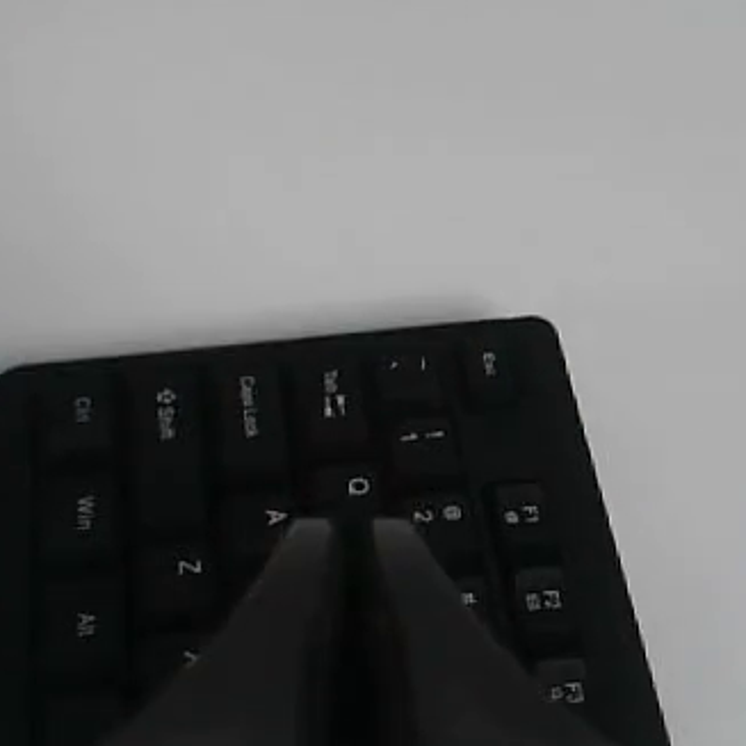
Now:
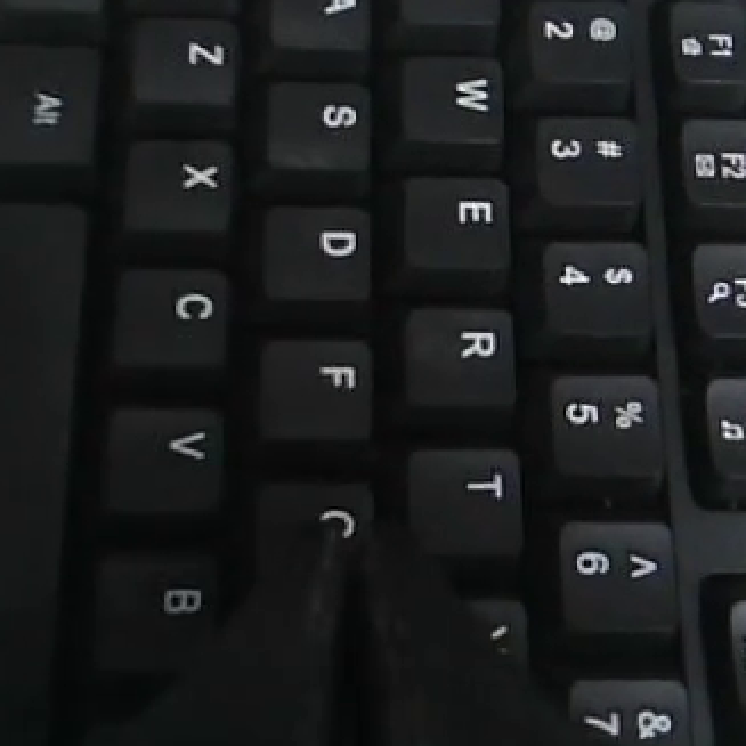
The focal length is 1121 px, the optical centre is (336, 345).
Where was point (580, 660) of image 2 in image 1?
out of view
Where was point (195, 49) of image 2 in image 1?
[182, 563]
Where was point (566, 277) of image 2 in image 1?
hidden
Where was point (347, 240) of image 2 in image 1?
hidden
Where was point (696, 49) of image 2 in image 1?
[515, 518]
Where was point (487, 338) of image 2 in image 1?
out of view
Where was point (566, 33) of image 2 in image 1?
[428, 517]
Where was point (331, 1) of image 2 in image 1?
[271, 516]
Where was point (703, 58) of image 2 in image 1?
[520, 524]
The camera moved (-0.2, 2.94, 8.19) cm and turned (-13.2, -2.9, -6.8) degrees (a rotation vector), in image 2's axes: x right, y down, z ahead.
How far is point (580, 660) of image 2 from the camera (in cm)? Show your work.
Same point in image 1: out of view, so can't triangulate
Estimated depth ≈ 13.9 cm
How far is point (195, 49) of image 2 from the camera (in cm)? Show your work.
Same point in image 1: (182, 563)
Lens distortion: small
Corrected for the turn = (182, 563) rotated by (13.2, 2.9, 6.8) degrees = (233, 286)
Shift in y = 286 - 49 = 237 px
Pixels from centre = 286 - 345 = -59 px
Depth = (focal length × move down - pixels from centre × move ahead) / shift = (1121 × 2.94 - (-59) × 8.19) / 237 = (3295.74 - (-483.21)) / 237 = 3778.95 / 237 = 15.9 cm
